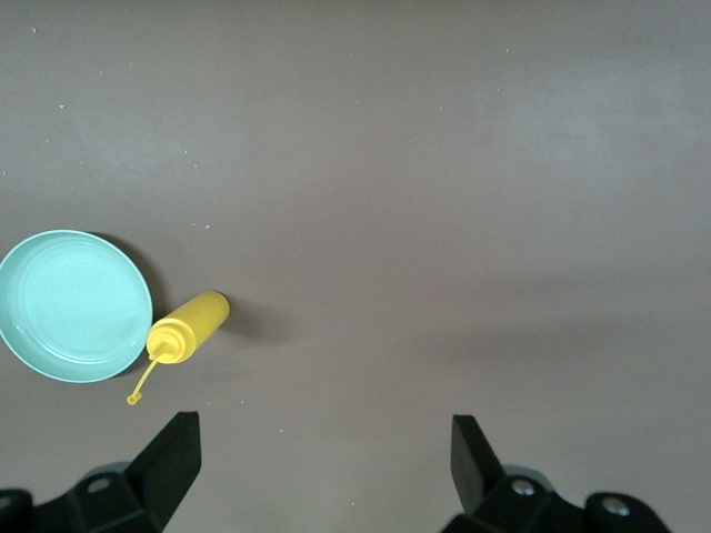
camera to the spot at pixel (294, 332) distance pls
Answer in centimetres. Number only. 56.6
camera to the spot at pixel (693, 473) distance pls
Answer in centimetres. Number only. 59.9
camera to the spot at pixel (357, 325) distance pls
Answer in centimetres. Number only. 56.5
camera to the spot at pixel (321, 108) distance pls
Answer in centimetres. Number only. 52.2
